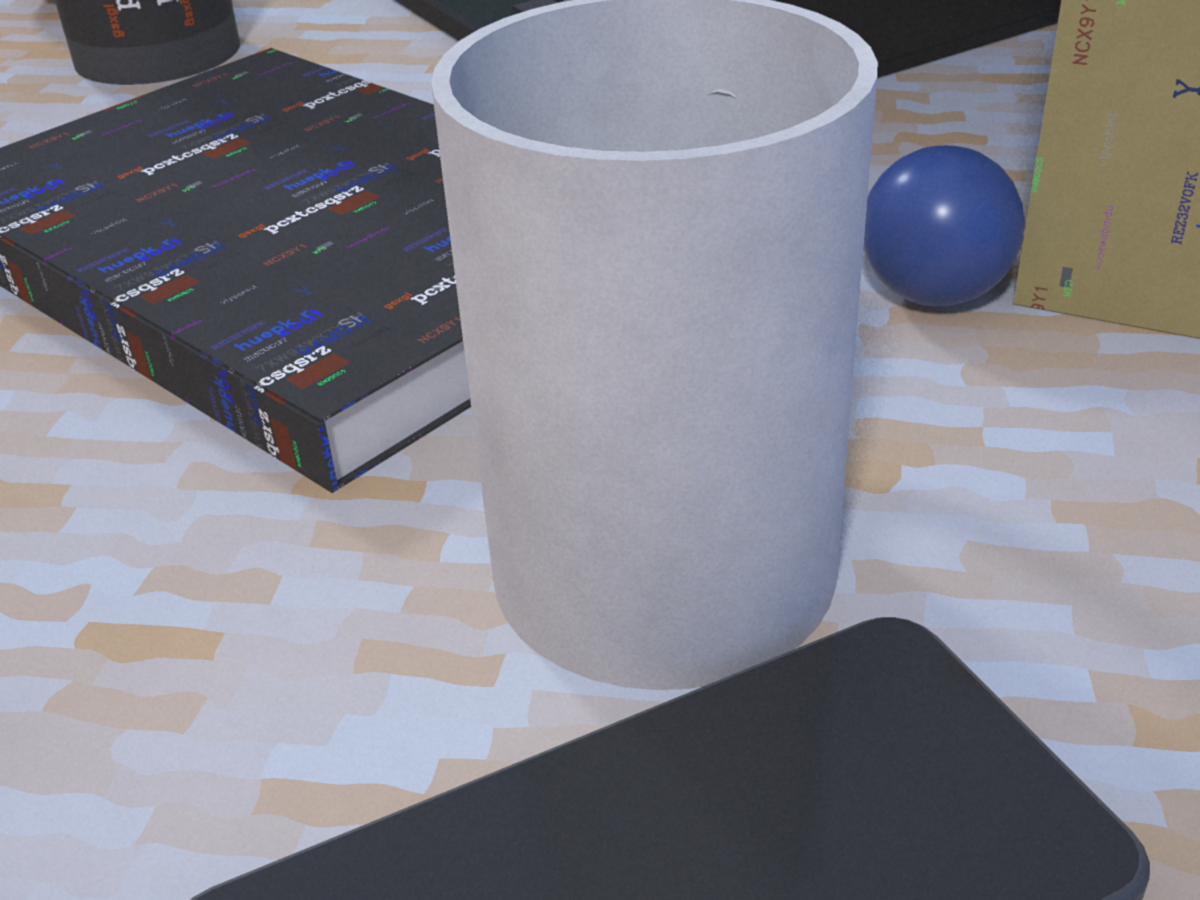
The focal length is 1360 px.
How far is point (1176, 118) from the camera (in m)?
0.326
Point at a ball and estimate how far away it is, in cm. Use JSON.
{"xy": [943, 225], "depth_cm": 34.6}
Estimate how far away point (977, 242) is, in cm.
34.7
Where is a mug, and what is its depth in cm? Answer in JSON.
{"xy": [659, 321], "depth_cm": 21.5}
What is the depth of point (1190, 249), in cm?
34.3
